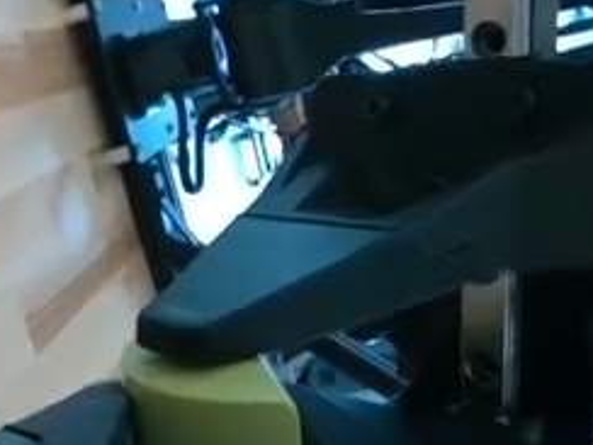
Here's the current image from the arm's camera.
Operator: how much deeper in the frame is pixel (81, 49) than pixel (95, 329)
[mm] No need to be exact.
Robot: 83 mm
Operator: So how far away from us is pixel (455, 217) in this picture in mm? No need to be exact.
Robot: 118 mm
Operator: What's the camera depth reading for pixel (475, 198) in mm? No need to be exact.
Robot: 120 mm
Operator: Estimate how far from the lens pixel (171, 207) is. [mm] No need to be exact.
Robot: 629 mm
Operator: Checking: how far is pixel (93, 438) from pixel (95, 329) in mm? No need to be exact.
Robot: 442 mm
Operator: Is pixel (93, 438) more remote from the camera than pixel (482, 395)? Answer yes or no.
Robot: no
